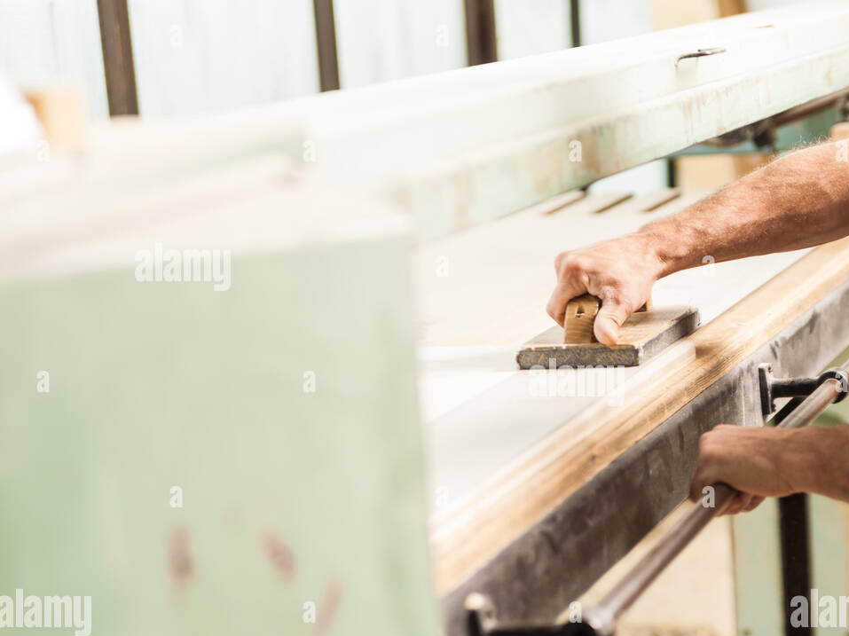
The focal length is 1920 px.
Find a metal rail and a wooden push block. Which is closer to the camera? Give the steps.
Metal rail: at (677, 537), depth ≈ 171.7 cm
Wooden push block: at (593, 352), depth ≈ 198.1 cm
Compare the depths: 171.7 < 198.1
Closer: metal rail
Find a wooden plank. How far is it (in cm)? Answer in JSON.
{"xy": [646, 400], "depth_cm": 189.0}
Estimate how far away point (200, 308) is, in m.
1.430
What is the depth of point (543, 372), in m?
1.969
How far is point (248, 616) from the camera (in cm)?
148.1
